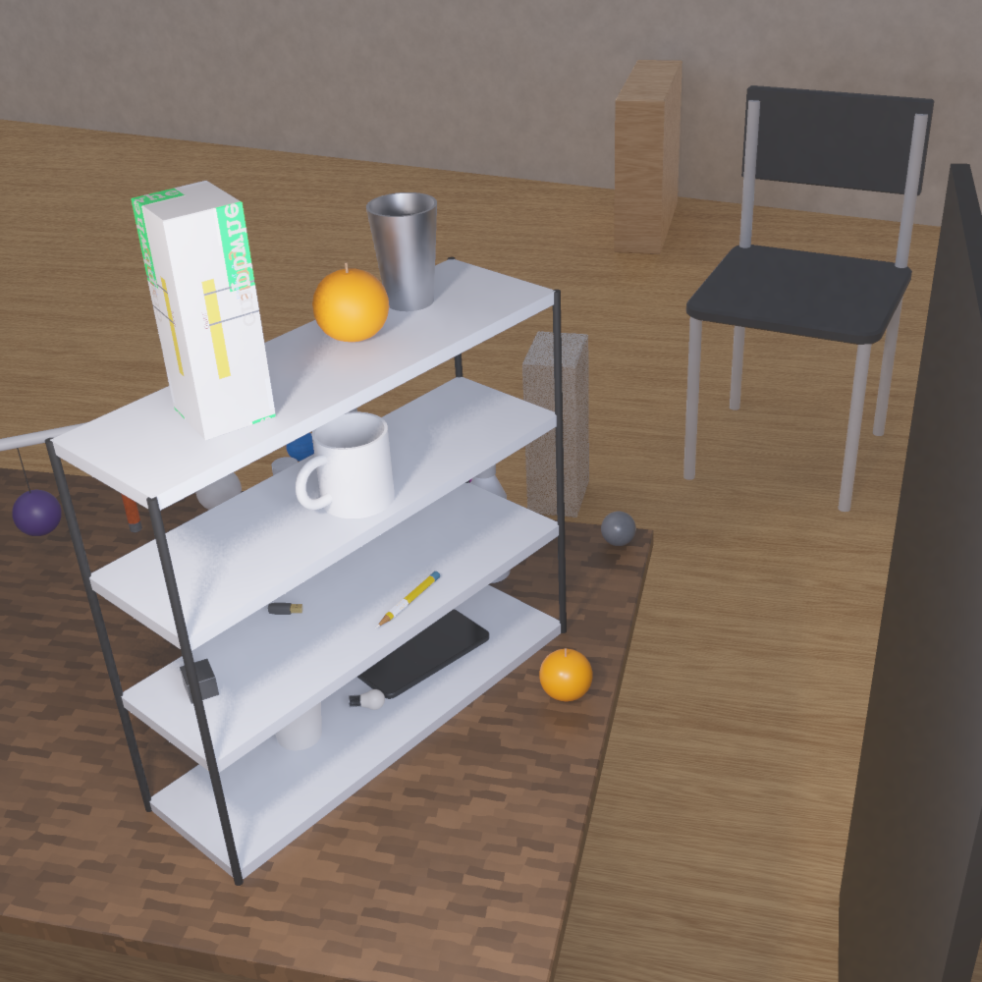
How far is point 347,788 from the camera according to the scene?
131.9cm

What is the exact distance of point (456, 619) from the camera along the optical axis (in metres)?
1.537

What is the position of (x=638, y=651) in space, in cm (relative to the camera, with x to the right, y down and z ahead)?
(30.0, 32.6, 255.9)

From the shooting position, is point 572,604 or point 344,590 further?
point 572,604

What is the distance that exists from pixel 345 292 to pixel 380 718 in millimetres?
496

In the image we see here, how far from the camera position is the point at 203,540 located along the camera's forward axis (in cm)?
120.2

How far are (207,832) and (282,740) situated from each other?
0.432 ft

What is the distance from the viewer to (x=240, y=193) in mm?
5059

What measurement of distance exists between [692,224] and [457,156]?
112.2 centimetres

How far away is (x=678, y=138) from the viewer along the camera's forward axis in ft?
14.926

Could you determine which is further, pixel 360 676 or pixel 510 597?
pixel 510 597

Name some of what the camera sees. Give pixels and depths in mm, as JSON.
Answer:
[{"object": "box", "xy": [205, 306], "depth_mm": 1016}, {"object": "bulb", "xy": [368, 699], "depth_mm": 1406}]

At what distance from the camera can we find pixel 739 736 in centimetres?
234.0

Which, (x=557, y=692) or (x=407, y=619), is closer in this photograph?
(x=407, y=619)

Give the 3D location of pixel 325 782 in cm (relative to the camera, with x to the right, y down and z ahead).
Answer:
(-17.4, 30.7, 132.7)

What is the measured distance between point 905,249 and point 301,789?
220.1 centimetres

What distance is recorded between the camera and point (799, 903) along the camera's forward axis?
201.7 cm

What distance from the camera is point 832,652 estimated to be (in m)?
2.529
